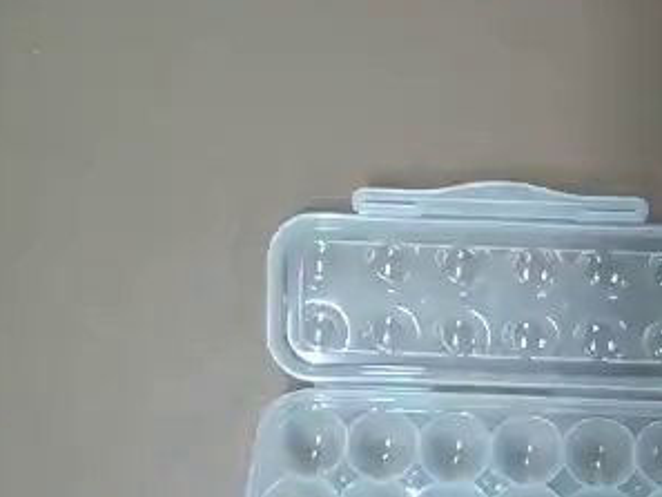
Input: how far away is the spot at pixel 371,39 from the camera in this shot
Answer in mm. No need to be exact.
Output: 603 millimeters
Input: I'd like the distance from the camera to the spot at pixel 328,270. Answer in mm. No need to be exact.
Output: 595 millimeters
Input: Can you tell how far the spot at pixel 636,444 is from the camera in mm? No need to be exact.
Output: 536 millimeters
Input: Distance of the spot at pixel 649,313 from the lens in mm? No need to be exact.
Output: 554 millimeters
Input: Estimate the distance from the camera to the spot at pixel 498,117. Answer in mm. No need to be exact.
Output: 585 millimeters
